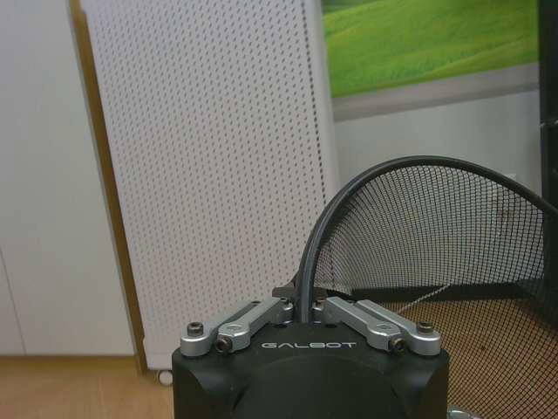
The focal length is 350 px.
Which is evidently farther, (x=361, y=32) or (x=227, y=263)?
(x=361, y=32)

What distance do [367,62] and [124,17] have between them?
2.374 feet

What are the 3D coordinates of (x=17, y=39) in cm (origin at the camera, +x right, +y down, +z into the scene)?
(-65.8, -43.8, 85.9)

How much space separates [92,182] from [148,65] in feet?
1.050

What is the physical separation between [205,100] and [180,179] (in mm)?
192

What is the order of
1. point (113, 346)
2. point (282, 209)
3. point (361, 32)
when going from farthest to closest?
1. point (361, 32)
2. point (113, 346)
3. point (282, 209)

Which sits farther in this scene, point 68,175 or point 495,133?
point 495,133

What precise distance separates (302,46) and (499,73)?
740mm

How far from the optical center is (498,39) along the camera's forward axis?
106.0cm

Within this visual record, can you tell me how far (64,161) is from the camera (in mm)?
872

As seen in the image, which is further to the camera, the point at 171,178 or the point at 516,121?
the point at 516,121

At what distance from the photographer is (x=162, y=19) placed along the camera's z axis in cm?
78.4

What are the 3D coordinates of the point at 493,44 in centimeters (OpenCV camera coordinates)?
(66.6, -53.0, 106.3)

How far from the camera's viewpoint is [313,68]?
2.393 feet

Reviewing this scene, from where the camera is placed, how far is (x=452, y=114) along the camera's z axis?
1.121 meters

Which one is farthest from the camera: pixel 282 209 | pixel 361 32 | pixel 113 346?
pixel 361 32

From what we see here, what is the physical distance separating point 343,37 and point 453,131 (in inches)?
18.63

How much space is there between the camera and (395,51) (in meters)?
1.100

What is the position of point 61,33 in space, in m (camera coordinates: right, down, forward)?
(-0.532, -0.439, 0.830)

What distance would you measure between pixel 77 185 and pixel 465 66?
1.201 metres

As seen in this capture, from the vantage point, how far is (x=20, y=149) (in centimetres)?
89.2

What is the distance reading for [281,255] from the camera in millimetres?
782

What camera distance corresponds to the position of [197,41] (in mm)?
773
